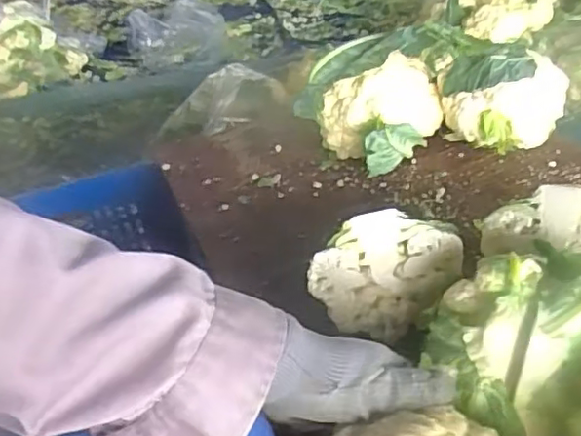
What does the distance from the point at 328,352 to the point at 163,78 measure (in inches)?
63.67

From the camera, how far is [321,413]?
38.5cm

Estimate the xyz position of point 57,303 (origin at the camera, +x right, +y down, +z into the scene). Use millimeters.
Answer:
(-114, 41, 319)

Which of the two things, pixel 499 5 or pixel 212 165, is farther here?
pixel 499 5

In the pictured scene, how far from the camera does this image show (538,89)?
738 millimetres

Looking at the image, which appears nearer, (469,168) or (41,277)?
(41,277)

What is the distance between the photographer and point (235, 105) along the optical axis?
111.2 cm

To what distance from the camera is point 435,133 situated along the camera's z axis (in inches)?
32.02

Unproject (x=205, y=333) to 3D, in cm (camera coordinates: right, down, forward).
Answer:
(-4.6, 6.2, 34.6)

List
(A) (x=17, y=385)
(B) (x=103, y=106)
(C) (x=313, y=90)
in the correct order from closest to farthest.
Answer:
1. (A) (x=17, y=385)
2. (C) (x=313, y=90)
3. (B) (x=103, y=106)

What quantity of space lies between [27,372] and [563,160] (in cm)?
66.1

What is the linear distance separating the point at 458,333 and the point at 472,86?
41.6 cm

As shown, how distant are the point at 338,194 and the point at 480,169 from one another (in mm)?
186

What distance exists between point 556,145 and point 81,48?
5.820 feet

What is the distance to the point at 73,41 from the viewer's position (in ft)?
6.902

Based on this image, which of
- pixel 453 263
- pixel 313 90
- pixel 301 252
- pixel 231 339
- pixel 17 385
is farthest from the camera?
pixel 313 90

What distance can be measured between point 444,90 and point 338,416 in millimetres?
524

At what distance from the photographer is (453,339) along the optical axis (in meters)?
0.453

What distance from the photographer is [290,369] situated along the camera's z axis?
375 mm

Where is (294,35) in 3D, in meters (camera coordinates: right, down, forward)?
(0.016, -0.645, 2.131)

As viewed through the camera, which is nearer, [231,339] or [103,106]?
[231,339]

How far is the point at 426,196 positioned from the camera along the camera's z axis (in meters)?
0.736

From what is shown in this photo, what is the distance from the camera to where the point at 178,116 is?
1.249 m
